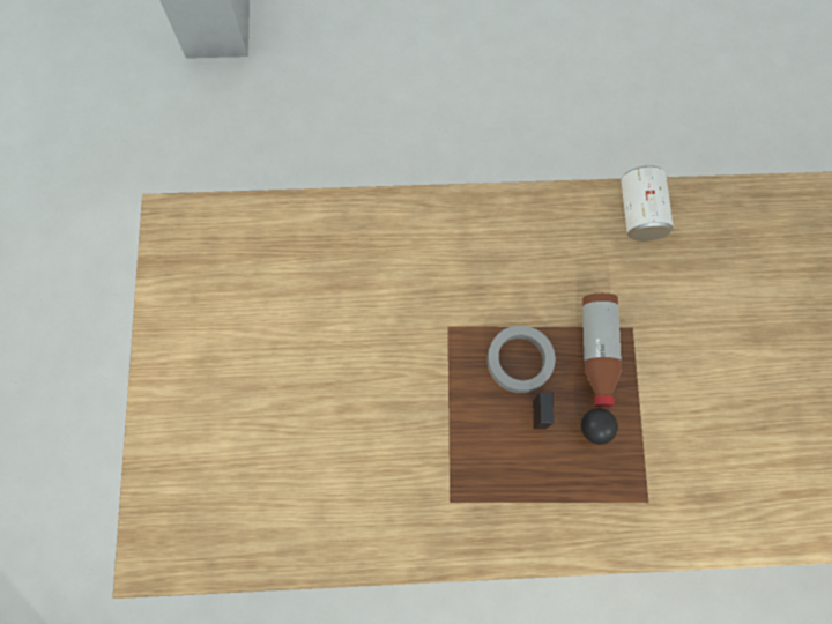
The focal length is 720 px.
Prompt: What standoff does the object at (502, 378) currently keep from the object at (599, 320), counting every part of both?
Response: 5 centimeters

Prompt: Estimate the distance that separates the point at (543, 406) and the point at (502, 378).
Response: 9 centimeters

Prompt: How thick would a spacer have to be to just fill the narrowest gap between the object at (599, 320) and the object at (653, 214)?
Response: 12 centimeters

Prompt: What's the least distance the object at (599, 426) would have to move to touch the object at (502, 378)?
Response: 8 centimeters

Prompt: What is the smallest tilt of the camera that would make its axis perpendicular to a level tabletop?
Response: 17°

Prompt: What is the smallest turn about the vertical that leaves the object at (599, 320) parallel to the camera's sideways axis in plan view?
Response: 88°

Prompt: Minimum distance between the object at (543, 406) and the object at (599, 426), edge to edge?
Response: 5 centimeters

